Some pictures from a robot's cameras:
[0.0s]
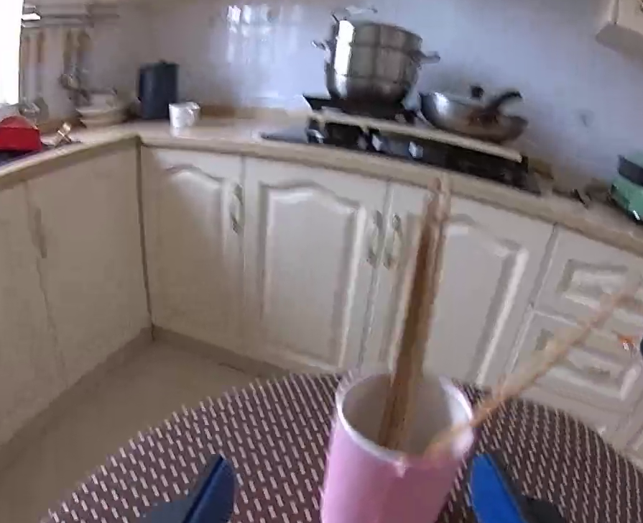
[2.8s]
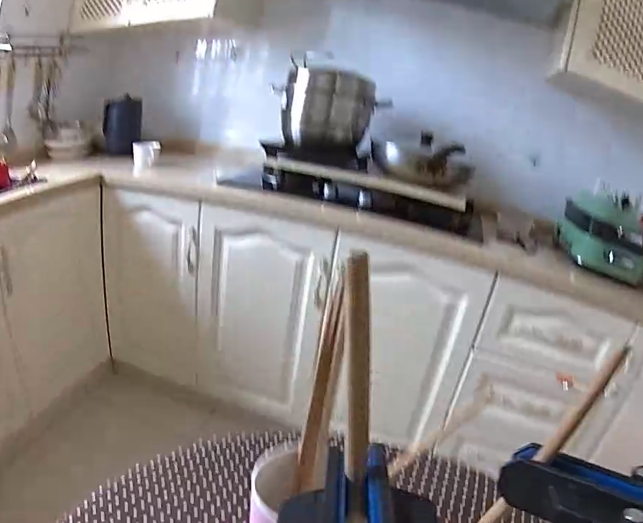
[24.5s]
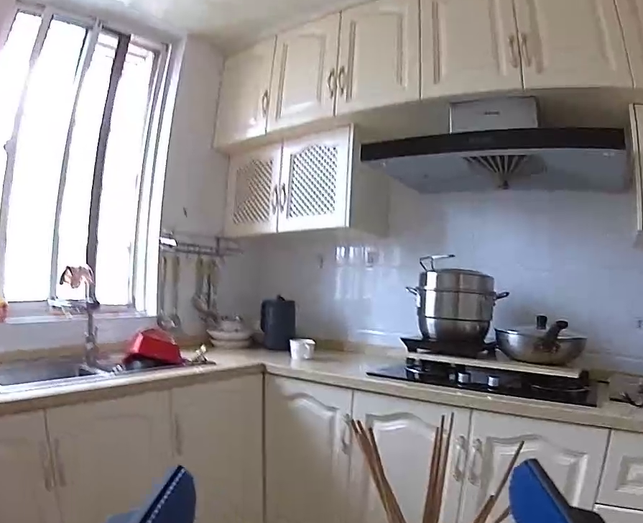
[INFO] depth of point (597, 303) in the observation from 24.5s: 1.6 m
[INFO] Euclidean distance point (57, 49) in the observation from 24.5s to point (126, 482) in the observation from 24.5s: 2.0 m
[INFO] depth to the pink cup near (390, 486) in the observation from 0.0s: 0.2 m
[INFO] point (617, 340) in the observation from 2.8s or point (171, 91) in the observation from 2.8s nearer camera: point (617, 340) in the observation from 2.8s
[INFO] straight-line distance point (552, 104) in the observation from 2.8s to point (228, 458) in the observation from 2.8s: 1.6 m
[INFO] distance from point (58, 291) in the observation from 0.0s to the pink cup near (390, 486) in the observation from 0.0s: 1.3 m
